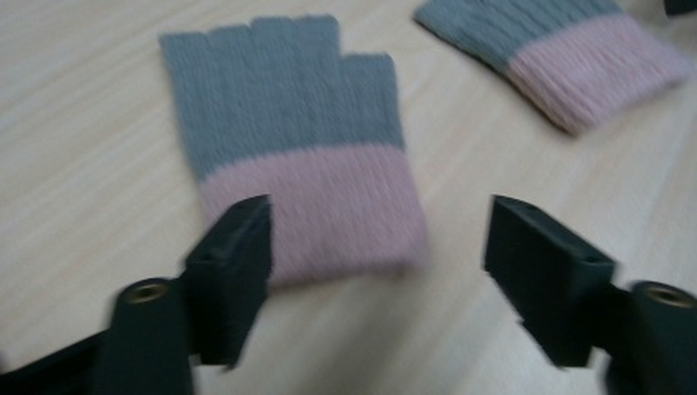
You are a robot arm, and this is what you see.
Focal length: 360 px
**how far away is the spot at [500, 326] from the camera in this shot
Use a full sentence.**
Looking through the camera, the spot at [500, 326] is about 0.132 m away.

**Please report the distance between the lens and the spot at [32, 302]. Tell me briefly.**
The scene depth at the spot at [32, 302] is 0.132 m.

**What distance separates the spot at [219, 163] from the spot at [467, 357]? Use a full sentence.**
The distance from the spot at [219, 163] to the spot at [467, 357] is 0.119 m.

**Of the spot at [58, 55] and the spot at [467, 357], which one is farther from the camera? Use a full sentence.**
For the spot at [467, 357] versus the spot at [58, 55], the deeper object is the spot at [58, 55].

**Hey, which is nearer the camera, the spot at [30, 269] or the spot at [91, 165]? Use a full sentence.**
Between the spot at [91, 165] and the spot at [30, 269], the nearer to the camera turns out to be the spot at [30, 269].

